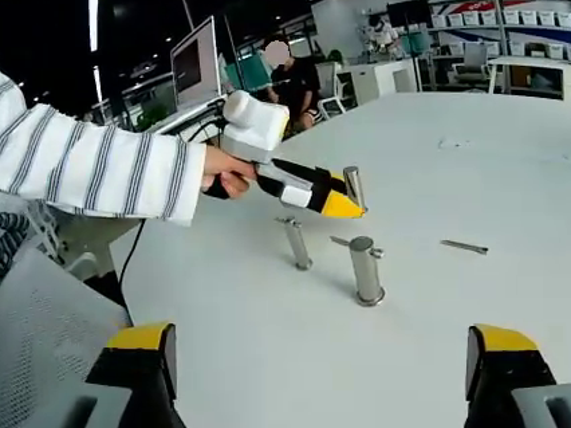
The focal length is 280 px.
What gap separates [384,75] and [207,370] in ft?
12.103

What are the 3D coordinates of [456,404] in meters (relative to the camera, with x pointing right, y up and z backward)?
(0.109, -0.129, -0.132)

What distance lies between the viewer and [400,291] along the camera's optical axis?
0.238m

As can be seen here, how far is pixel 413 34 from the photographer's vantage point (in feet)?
10.944

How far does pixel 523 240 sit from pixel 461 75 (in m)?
4.894

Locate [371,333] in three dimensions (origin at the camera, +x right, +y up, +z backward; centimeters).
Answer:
(6.9, -9.8, -21.1)

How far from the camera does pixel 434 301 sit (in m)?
0.214

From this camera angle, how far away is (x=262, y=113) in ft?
1.005

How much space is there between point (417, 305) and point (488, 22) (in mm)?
5466

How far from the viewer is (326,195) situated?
330 millimetres

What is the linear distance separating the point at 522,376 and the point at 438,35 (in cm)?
585.1

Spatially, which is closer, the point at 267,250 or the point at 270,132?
the point at 270,132

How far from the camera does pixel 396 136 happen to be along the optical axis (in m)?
0.598

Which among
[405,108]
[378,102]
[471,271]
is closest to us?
[471,271]

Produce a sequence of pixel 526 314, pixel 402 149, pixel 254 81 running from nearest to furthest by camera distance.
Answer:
pixel 526 314 < pixel 402 149 < pixel 254 81

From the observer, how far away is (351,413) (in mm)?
156

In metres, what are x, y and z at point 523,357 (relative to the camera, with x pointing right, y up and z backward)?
(0.080, -0.051, -0.062)

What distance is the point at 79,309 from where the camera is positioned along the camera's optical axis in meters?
0.261

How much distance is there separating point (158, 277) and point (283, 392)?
267 millimetres

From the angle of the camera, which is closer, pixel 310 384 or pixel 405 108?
pixel 310 384

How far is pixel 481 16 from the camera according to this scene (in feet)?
10.173

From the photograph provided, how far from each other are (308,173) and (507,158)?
13.50 inches

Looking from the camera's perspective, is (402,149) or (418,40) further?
(418,40)
